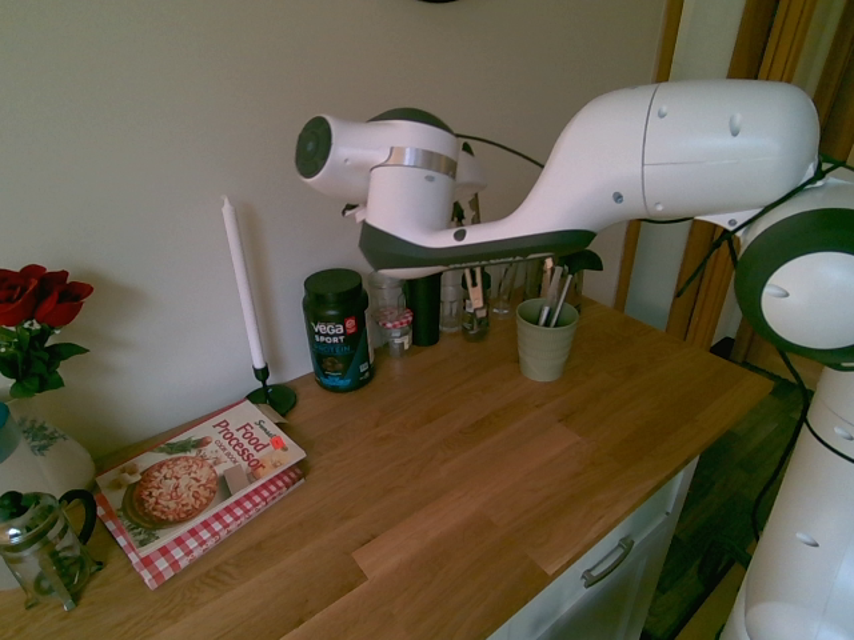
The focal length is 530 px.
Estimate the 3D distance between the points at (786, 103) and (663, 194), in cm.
9.6
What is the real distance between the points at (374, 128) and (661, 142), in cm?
29.3
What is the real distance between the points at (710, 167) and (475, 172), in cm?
35.9
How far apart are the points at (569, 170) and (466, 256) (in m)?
0.128
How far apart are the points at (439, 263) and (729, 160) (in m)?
0.269
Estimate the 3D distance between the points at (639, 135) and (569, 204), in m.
0.077
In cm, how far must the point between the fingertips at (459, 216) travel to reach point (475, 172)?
16.8
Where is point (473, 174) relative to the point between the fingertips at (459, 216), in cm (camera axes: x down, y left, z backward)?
-2.3, -0.7, 17.2
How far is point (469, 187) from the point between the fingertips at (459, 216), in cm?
17.6
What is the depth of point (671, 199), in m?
0.424
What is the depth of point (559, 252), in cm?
50.1
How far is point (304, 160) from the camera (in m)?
0.587
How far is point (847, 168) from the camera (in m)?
0.428
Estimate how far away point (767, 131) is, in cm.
37.5
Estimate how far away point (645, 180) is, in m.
0.432
